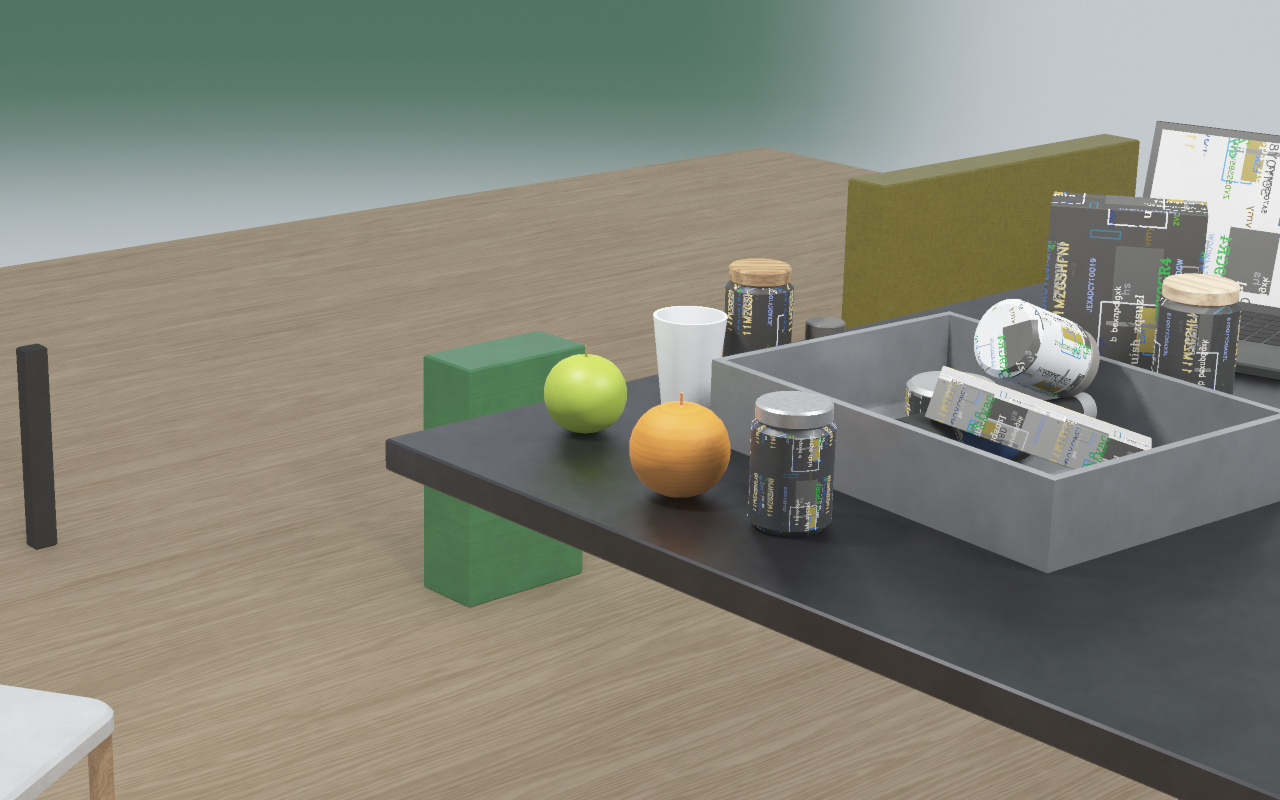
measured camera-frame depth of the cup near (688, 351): 2.12 m.
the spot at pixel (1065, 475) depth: 1.78 m.
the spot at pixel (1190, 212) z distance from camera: 2.13 m.
